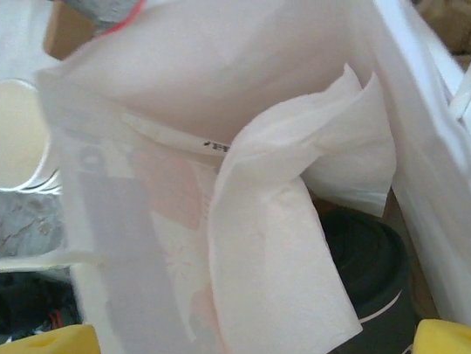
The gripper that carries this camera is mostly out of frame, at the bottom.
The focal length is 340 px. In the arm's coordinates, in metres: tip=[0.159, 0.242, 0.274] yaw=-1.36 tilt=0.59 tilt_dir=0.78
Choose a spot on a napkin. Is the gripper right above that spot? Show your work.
Napkin: at (278, 263)
Spot straight below the gripper: (313, 285)
Gap right in the picture: about -0.018 m
Gap up in the picture: about 0.011 m
Picture right, in the arm's axes = (cos(yaw), sin(yaw)) = (cos(-1.36), sin(-1.36)) = (0.209, -0.978)
Picture up, in the arm's axes = (-sin(yaw), cos(yaw)) = (0.978, 0.209)
Move = gap right * picture right + gap up * picture up = -0.018 * (0.209, -0.978) + 0.011 * (0.978, 0.209) = (0.007, 0.020) m
New position = tip + move = (0.159, 0.242) + (0.007, 0.020) = (0.166, 0.262) m
Distance to move = sqrt(0.007^2 + 0.020^2) = 0.021 m
Lined up (within 0.02 m)? 0.021 >= 0.02, so no
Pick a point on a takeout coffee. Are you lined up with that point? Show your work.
Takeout coffee: at (367, 280)
Spot straight below the gripper: (313, 285)
Gap right in the picture: about 0.025 m
Gap up in the picture: about -0.003 m
Picture right, in the arm's axes = (cos(yaw), sin(yaw)) = (cos(-1.36), sin(-1.36)) = (0.209, -0.978)
Picture up, in the arm's axes = (-sin(yaw), cos(yaw)) = (0.978, 0.209)
Move = gap right * picture right + gap up * picture up = 0.025 * (0.209, -0.978) + (-0.003) * (0.978, 0.209) = (0.002, -0.025) m
New position = tip + move = (0.159, 0.242) + (0.002, -0.025) = (0.161, 0.217) m
Distance to move = sqrt(0.002^2 + (-0.025)^2) = 0.025 m
Lined up (within 0.02 m)? 0.025 >= 0.02, so no
